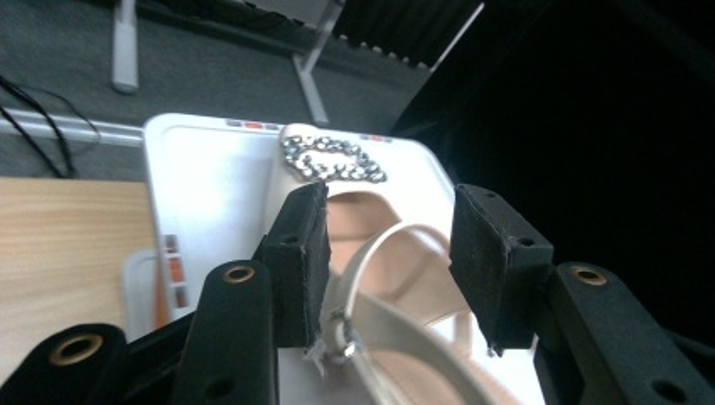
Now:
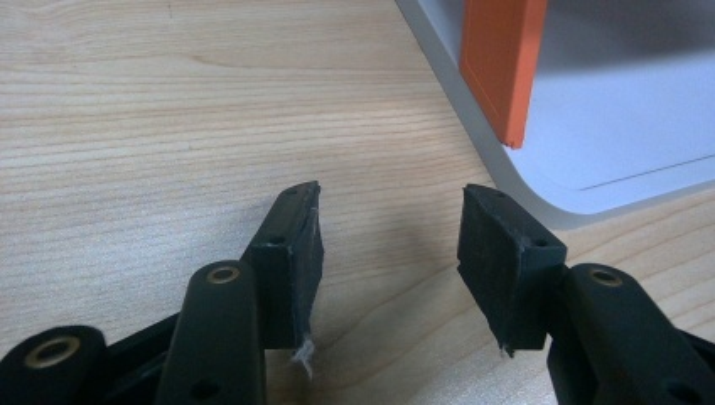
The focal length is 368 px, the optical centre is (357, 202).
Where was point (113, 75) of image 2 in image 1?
out of view
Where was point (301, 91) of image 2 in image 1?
out of view
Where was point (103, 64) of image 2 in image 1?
out of view
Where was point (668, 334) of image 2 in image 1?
on the gripper
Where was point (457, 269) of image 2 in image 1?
on the gripper
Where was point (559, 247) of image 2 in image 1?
on the gripper
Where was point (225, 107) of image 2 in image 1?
out of view
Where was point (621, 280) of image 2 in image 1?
on the gripper
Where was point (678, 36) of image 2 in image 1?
out of view
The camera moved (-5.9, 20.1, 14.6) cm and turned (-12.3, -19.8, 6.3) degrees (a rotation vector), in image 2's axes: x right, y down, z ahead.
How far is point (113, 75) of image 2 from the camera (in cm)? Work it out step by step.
Match in image 1: out of view, so can't triangulate
Estimated depth ~ 12.6 cm
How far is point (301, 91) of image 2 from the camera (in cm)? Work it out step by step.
Match in image 1: out of view, so can't triangulate
Estimated depth ~ 13.7 cm
